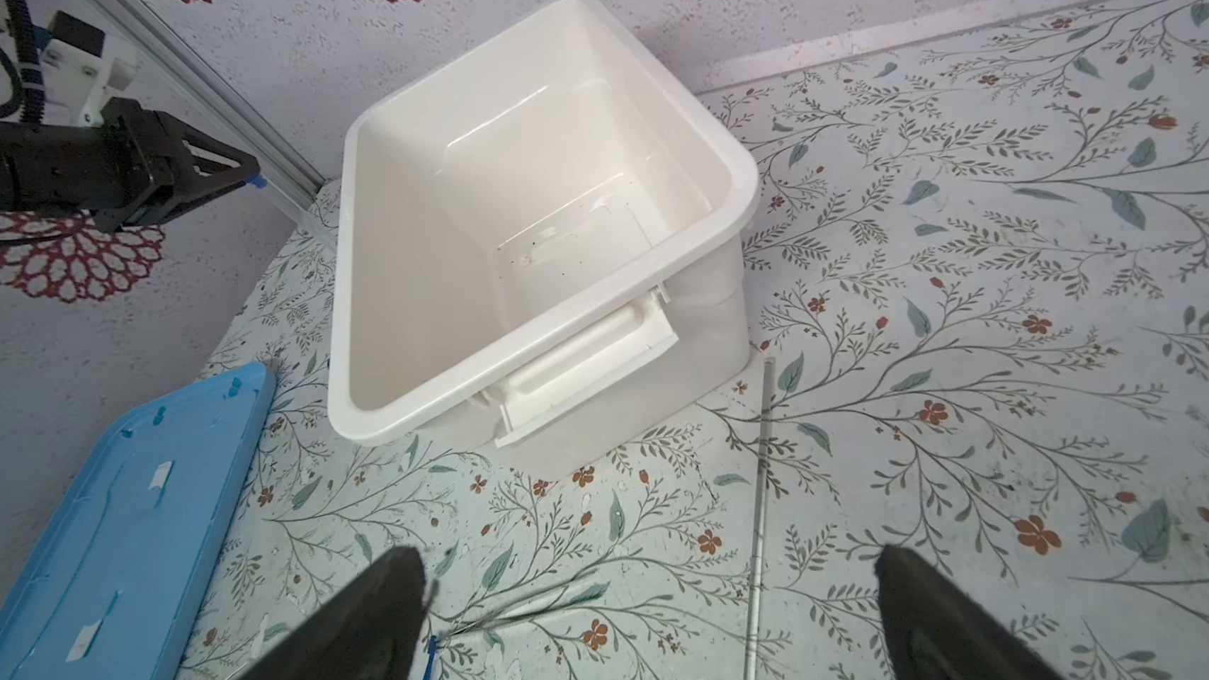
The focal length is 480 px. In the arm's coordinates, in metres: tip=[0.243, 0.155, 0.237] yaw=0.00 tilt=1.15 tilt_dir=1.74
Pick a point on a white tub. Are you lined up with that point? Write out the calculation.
White tub: pixel (743, 193)
Spot straight below the gripper: (796, 648)
Error right in the image: about 0.028 m, after correcting for the viewing angle (in raw pixels, the point is left of the landing spot)
Error up in the image: about 0.154 m
Image right, in the arm's axes = (cos(yaw), sin(yaw)) = (cos(0.00), sin(0.00)) = (1.000, 0.000)
Image up, in the arm's axes = (-sin(yaw), cos(yaw)) = (0.000, 1.000)
Move = error right * image right + error up * image up = 0.028 * (1.000, 0.000) + 0.154 * (0.000, 1.000) = (0.028, 0.154) m
Goal = tip + move = (0.243, 0.155) + (0.028, 0.154) = (0.271, 0.309) m
Length of the move = sqrt(0.028^2 + 0.154^2) = 0.157 m
Lined up (within 0.02 m)? 0.157 >= 0.02, so no
